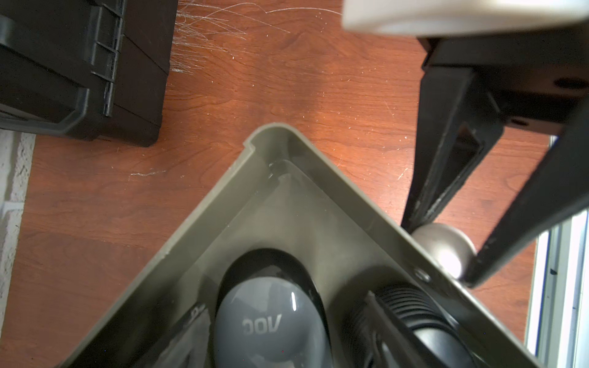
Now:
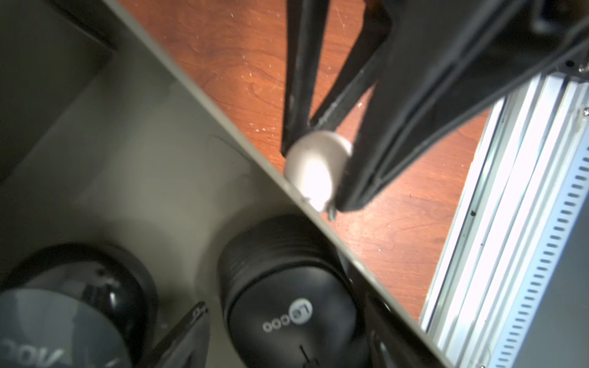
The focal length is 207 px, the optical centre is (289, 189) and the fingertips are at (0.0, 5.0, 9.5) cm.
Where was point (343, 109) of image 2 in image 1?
[444, 203]
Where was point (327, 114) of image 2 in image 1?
[433, 207]
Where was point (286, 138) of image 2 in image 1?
[409, 226]
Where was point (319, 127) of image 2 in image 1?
[428, 216]
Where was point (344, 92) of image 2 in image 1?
[446, 191]
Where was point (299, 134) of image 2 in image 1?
[419, 224]
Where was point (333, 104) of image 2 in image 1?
[438, 200]
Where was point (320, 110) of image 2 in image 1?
[430, 205]
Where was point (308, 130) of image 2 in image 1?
[423, 220]
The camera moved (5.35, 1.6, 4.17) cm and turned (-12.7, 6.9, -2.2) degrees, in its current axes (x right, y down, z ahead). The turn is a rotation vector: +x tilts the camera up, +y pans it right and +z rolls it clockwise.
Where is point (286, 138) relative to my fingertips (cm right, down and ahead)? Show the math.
In image 1: (409, 226)
Lens distortion: small
Corrected for the turn = (409, 226) rotated by (12.7, -6.9, 2.2) degrees = (376, 183)
Disparity in x = 376 - 286 = 90 px
Pixels from centre = 376 - 289 = 87 px
Depth = (focal length * move right - pixels from centre * move ahead) / disparity = (207 * 5.35 - 87 * 4.17) / 90 = (1107.45 - 362.79) / 90 = 744.66 / 90 = 8.3 cm
Right of the camera ~ -0.2 cm
Down from the camera ~ -1.9 cm
From the fingertips = (right, down, depth) - fingertips = (-0.2, -1.9, 8.3) - (0.0, 5.0, 9.5) = (-0.2, -6.9, -1.2) cm
Between the fingers? no
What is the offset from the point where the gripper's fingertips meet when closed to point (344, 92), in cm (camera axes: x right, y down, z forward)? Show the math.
In image 1: (446, 191)
Lens distortion: small
Corrected for the turn = (446, 191) rotated by (12.7, -6.9, 2.2) degrees = (413, 151)
Disparity in x = 413 - 344 = 69 px
Pixels from centre = 413 - 289 = 124 px
Depth = (focal length * move right - pixels from centre * move ahead) / disparity = (207 * 5.35 - 124 * 4.17) / 69 = (1107.45 - 517.08) / 69 = 590.37 / 69 = 8.6 cm
Right of the camera ~ 2.3 cm
Down from the camera ~ -3.8 cm
From the fingertips = (right, down, depth) - fingertips = (2.3, -3.8, 8.6) - (0.0, 5.0, 9.5) = (2.3, -8.8, -0.9) cm
Between the fingers? no
